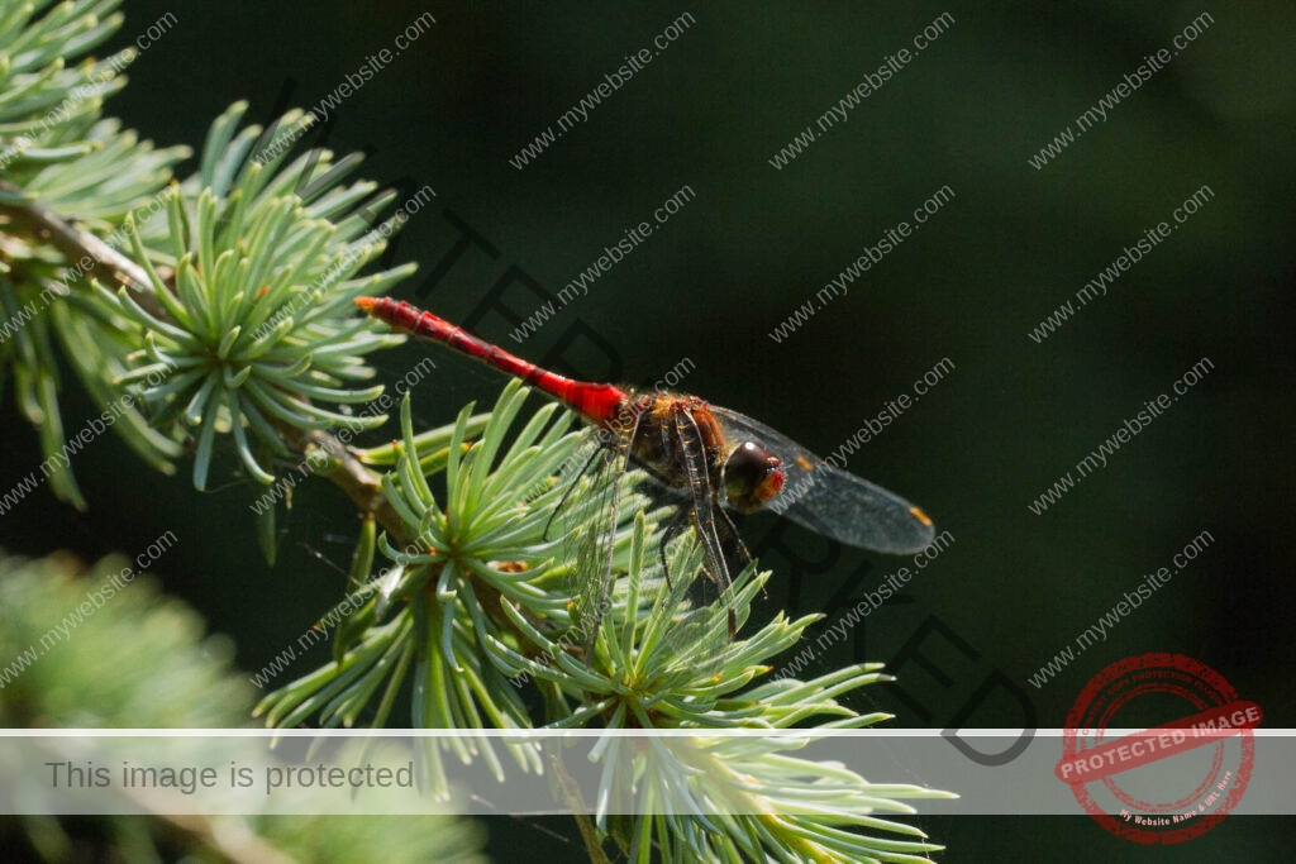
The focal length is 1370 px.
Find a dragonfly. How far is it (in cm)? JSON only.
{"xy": [690, 464], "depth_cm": 9.7}
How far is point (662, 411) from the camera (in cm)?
9.7
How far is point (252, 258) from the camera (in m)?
0.092
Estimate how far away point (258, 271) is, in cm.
9.2
